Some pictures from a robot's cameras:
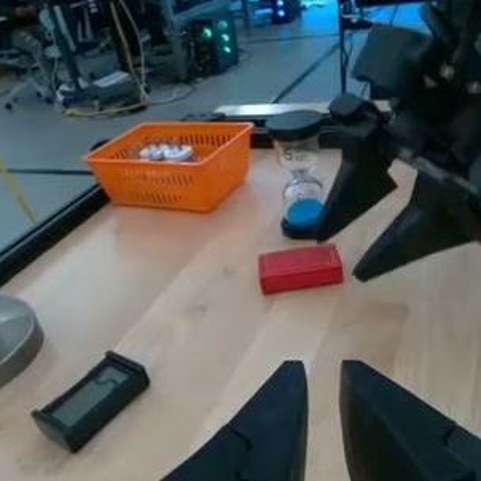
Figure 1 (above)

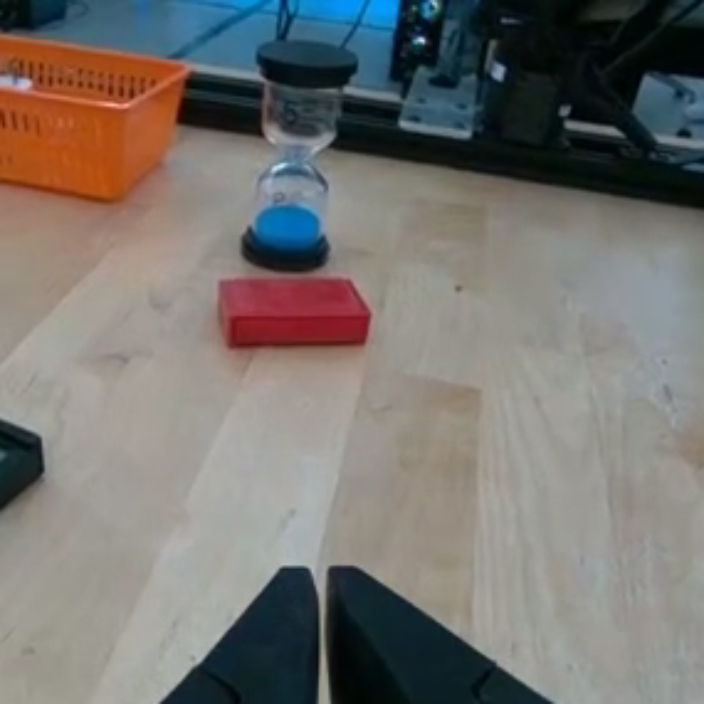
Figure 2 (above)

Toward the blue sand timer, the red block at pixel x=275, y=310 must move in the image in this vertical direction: up.
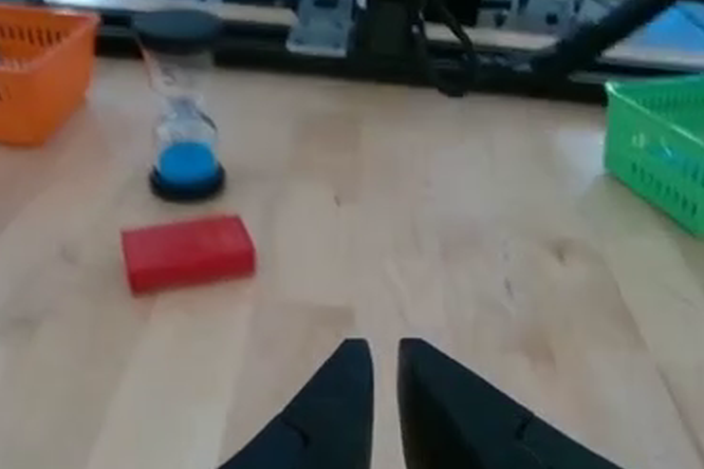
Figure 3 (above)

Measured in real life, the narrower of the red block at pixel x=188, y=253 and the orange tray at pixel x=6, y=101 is the red block.
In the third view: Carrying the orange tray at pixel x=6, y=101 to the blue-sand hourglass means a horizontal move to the right in the frame.
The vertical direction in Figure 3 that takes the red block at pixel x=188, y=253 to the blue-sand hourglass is up.
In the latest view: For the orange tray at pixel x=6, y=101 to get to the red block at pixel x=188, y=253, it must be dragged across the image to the right.
